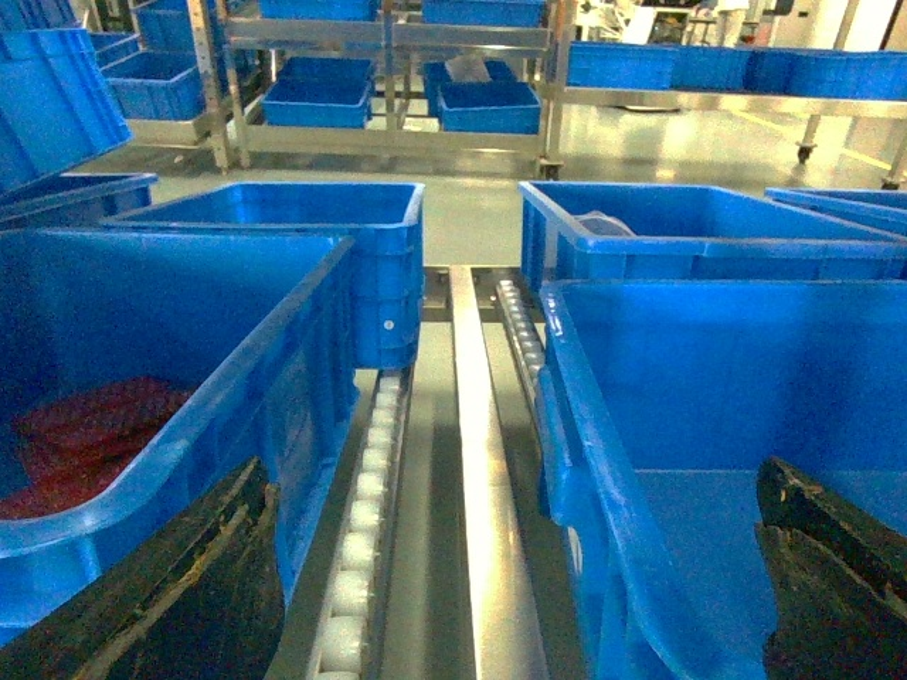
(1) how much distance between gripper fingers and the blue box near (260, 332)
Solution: 23.1 cm
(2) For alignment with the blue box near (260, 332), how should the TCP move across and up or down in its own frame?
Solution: 11.5 cm to the left, 7.1 cm down
